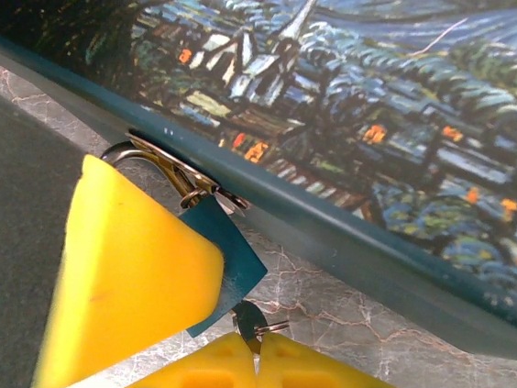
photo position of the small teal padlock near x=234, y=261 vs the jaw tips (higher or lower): higher
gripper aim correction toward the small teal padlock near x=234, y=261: left: 0 in, up: 1 in
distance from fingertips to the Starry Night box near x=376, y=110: 3 in
